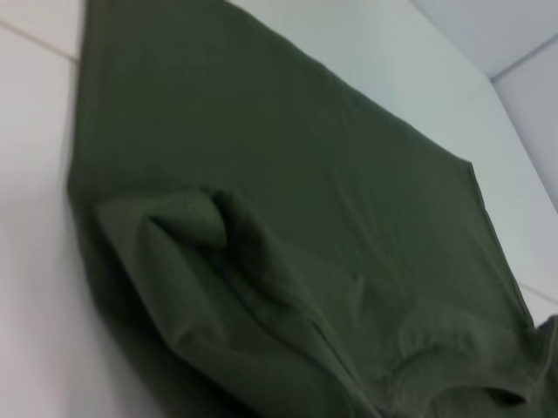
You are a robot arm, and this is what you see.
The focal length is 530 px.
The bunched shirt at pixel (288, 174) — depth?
In camera coordinates, the bunched shirt at pixel (288, 174) has a depth of 37.7 centimetres.
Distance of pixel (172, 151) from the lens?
From the viewpoint of this photo, pixel (172, 151) is 30.3 centimetres away.
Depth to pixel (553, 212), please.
The depth of pixel (553, 212) is 92.5 centimetres.
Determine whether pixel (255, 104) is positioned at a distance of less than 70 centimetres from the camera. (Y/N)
Y
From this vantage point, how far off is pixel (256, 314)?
From where the picture was taken, pixel (256, 314) is about 27.4 centimetres away.
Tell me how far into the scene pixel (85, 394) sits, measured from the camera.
In camera coordinates, pixel (85, 394) has a depth of 20.4 centimetres.
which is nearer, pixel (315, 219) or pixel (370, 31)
The nearer to the camera, of pixel (315, 219) and pixel (370, 31), is pixel (315, 219).
